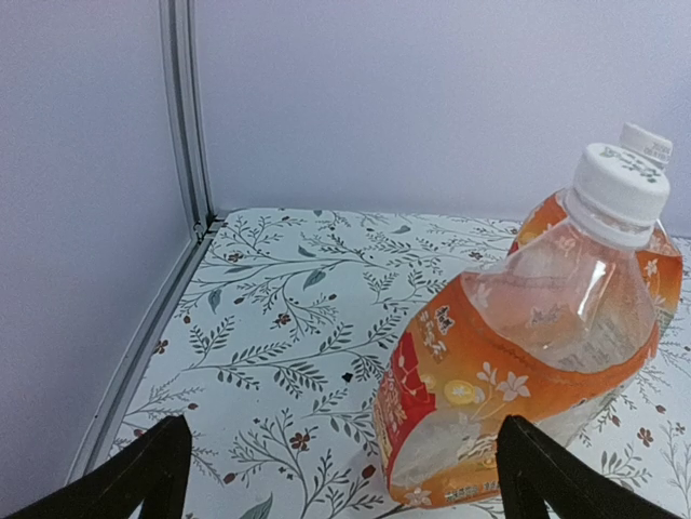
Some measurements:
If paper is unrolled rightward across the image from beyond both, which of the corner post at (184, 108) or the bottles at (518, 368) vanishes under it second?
The bottles.
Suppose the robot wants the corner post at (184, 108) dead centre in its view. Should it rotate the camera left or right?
Left.
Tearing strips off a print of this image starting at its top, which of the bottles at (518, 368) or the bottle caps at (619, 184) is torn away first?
The bottle caps.
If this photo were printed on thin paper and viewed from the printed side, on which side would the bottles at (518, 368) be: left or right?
Right.
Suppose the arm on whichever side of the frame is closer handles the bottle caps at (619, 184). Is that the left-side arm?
No.
